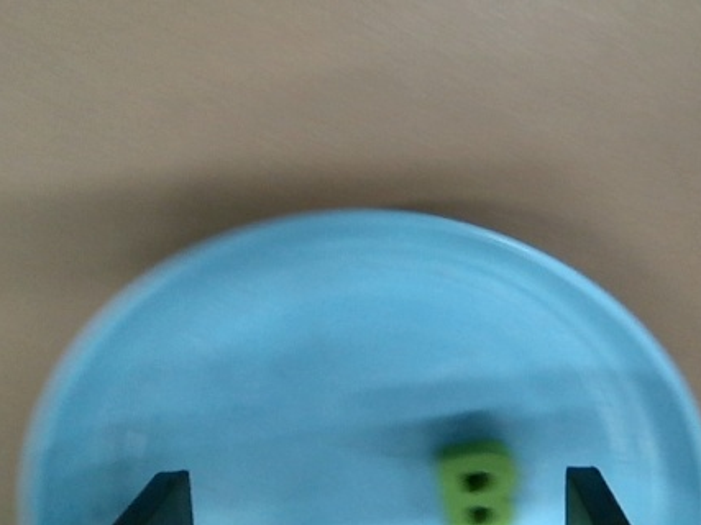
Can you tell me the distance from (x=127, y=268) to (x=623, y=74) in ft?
0.504

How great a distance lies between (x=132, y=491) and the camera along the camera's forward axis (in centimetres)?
20.6

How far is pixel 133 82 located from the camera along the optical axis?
18.2 cm

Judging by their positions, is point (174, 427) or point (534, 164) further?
point (174, 427)

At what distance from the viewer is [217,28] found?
17.7cm

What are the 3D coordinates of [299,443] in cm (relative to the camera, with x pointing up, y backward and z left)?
(-5.6, -20.1, 1.5)

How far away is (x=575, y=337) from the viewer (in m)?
0.178

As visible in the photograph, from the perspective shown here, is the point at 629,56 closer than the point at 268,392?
Yes

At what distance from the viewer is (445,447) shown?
0.198 metres

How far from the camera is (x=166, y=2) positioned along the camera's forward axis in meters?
0.176

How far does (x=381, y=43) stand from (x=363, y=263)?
61 millimetres

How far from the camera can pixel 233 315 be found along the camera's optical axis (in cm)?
18.9

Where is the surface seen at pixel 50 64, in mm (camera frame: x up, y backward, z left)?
(55, -183, 82)

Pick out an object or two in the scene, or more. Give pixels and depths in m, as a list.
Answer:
- blue plate (220, 397): 0.197 m

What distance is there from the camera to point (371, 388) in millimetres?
195

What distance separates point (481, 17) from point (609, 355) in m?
0.101

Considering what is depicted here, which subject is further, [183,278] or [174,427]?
[174,427]

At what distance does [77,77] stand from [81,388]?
8.6cm
